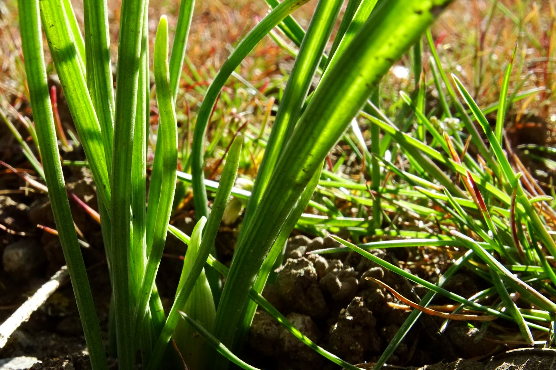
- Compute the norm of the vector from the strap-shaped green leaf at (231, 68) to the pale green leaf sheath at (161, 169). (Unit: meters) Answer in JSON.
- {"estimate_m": 0.041}
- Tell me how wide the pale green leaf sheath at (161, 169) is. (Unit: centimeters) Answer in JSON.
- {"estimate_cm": 0.6}
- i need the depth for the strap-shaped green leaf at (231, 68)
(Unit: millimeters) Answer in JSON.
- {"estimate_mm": 221}
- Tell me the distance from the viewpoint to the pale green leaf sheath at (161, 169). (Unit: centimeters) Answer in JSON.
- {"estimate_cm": 24.2}
